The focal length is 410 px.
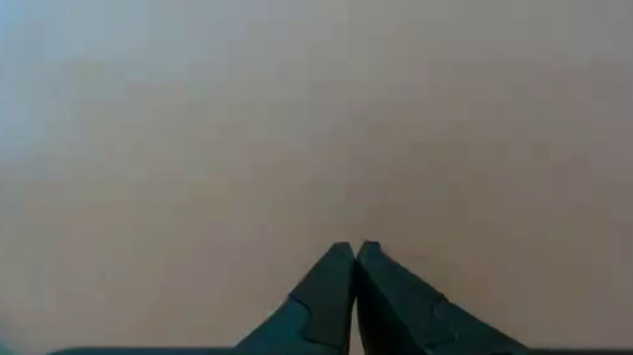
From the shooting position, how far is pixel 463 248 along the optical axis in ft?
0.394

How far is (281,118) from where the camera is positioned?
128mm

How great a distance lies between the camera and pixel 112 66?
0.135 meters

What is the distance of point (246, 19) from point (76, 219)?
9.0 centimetres

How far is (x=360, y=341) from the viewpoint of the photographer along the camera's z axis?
9.1 centimetres

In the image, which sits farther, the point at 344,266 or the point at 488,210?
the point at 488,210

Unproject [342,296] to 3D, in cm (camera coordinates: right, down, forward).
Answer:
(0.5, 2.1, 7.2)

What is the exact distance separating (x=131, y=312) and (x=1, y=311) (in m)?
0.052

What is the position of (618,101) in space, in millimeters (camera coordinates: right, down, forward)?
(82, -21, 112)

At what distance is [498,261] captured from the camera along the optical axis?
0.119 metres

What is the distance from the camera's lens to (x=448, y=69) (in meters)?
0.119

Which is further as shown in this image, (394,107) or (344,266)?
(394,107)

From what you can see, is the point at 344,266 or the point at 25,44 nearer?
the point at 344,266

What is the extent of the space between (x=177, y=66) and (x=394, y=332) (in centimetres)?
10.6

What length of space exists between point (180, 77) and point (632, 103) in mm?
131

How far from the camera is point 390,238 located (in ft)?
0.400

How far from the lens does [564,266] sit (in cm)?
11.6

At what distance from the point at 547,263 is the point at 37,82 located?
175mm

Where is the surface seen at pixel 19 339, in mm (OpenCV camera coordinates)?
(-109, 59, 144)

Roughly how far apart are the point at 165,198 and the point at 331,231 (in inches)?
2.21

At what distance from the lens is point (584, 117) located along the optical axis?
0.371 ft
